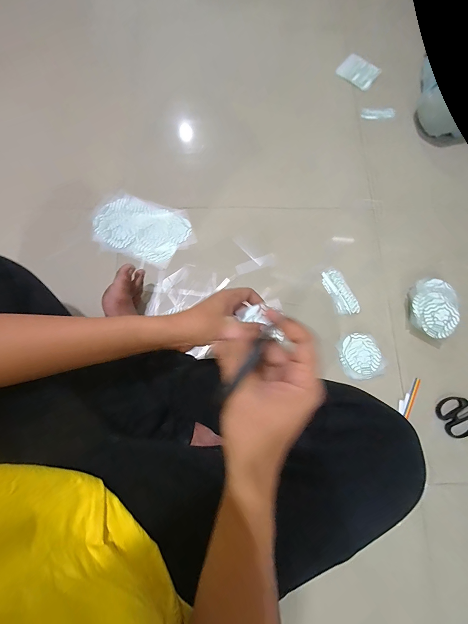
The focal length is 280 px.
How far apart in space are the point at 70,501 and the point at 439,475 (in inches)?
24.26

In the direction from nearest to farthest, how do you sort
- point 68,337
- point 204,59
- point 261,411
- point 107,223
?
1. point 261,411
2. point 68,337
3. point 107,223
4. point 204,59

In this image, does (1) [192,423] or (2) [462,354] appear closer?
(1) [192,423]

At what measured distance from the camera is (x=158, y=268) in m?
0.621

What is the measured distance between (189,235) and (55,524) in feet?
1.763

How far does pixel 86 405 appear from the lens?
0.447m

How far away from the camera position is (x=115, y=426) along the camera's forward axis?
0.449 m

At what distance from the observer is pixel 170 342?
0.356 metres

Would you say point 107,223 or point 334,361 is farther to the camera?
point 107,223

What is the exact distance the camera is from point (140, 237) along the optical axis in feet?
2.085

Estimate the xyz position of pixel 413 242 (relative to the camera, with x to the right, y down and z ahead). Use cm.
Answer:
(46.0, -17.8, 71.5)

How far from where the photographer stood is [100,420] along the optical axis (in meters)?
0.447

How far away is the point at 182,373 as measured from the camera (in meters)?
0.474

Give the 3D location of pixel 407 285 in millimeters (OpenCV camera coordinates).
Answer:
(386, -59, 623)

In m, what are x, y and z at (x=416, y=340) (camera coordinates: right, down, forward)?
(0.386, 0.060, 0.592)

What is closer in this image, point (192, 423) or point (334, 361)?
point (192, 423)

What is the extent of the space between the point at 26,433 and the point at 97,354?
216 mm

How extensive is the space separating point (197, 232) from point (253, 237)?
0.129 m

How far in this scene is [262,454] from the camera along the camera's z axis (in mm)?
228

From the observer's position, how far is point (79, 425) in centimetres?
43.9

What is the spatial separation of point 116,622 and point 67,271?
0.578m

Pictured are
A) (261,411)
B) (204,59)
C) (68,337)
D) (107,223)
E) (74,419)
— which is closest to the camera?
(261,411)

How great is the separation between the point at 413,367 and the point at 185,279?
51.5 cm
